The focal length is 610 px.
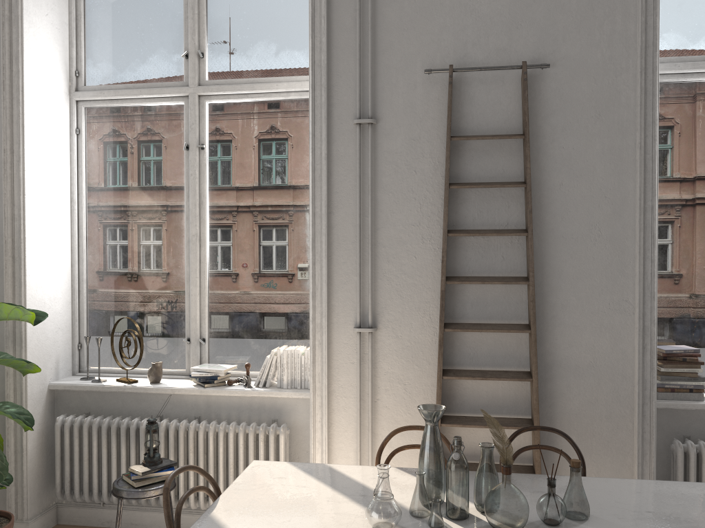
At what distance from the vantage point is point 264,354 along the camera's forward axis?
13.3ft

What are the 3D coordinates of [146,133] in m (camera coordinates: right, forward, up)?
(-1.40, 4.16, 0.93)

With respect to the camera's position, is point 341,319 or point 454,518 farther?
point 341,319

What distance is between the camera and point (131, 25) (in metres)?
4.16

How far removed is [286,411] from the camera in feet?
12.5

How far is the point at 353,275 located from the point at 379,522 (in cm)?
155

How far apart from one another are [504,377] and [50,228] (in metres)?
3.00

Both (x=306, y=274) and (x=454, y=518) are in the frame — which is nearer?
(x=454, y=518)

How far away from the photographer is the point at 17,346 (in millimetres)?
3761

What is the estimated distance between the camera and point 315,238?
11.4ft

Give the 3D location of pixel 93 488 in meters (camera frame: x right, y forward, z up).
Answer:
(-1.62, 3.81, -1.37)

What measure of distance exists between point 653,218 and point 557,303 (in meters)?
0.66

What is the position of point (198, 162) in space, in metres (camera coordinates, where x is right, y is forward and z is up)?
(-1.03, 4.07, 0.71)

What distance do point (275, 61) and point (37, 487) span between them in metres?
3.13

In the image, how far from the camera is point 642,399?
321 centimetres

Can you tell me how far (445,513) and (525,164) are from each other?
181cm

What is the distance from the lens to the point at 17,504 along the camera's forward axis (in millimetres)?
3782

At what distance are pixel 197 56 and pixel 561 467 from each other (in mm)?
3376

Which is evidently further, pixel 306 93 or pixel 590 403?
pixel 306 93

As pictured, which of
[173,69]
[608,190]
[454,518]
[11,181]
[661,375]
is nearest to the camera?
[454,518]

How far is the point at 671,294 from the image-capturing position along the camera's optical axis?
3.67 metres

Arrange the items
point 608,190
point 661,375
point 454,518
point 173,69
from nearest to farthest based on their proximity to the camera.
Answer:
1. point 454,518
2. point 608,190
3. point 661,375
4. point 173,69

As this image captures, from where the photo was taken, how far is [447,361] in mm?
3377
